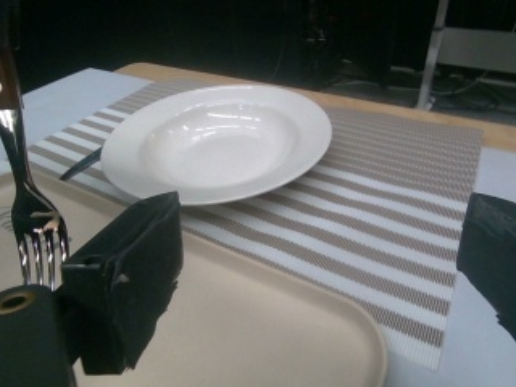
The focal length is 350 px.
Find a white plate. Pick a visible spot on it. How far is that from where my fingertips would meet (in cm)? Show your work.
Where the fingertips would meet: pixel (312, 213), depth ≈ 11.2 cm
White plate: pixel (221, 141), depth ≈ 37.2 cm
Ahead = object depth - fingertip depth = 37.2 - 11.2 = 26.0 cm
Right of the fingertips ≈ -7.6 cm
Down from the fingertips ≈ -6.2 cm
Total distance = √(ahead² + right² + down²) = √(26.0² + (-7.6)² + (-6.2)²) = 27.8 cm
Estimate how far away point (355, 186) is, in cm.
31.4
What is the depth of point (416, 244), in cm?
25.9
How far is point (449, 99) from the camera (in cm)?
179.3
